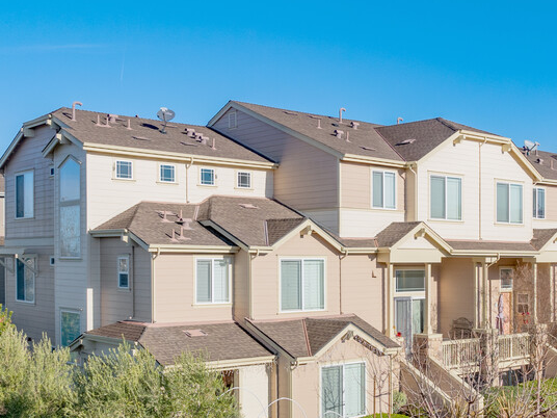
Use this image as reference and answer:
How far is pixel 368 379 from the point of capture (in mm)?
21493

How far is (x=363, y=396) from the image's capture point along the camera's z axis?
21337 millimetres

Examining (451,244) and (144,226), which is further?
(451,244)

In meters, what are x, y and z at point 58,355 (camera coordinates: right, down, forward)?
(-5.99, 4.02, 19.50)

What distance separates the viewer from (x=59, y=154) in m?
24.3

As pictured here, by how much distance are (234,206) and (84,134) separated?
17.2 ft

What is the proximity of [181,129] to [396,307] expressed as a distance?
1059 centimetres

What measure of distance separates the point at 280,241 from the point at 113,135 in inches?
269

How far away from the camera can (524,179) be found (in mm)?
28770

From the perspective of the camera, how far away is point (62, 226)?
2427 cm

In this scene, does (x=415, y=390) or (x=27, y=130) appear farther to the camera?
(x=27, y=130)

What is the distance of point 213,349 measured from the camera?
63.2ft

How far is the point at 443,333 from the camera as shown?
2675 centimetres

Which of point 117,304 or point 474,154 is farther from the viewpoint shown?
point 474,154

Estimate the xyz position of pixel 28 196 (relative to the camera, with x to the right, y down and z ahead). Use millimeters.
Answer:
(-9140, -422, 26836)

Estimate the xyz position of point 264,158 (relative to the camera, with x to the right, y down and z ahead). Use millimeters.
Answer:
(-485, -1850, 26579)

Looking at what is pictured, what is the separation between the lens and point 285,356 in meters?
19.7

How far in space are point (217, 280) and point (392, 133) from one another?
11175 millimetres

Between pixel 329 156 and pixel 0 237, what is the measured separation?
2144cm

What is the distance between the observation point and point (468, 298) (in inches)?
1025

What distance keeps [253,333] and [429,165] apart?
9.67 m
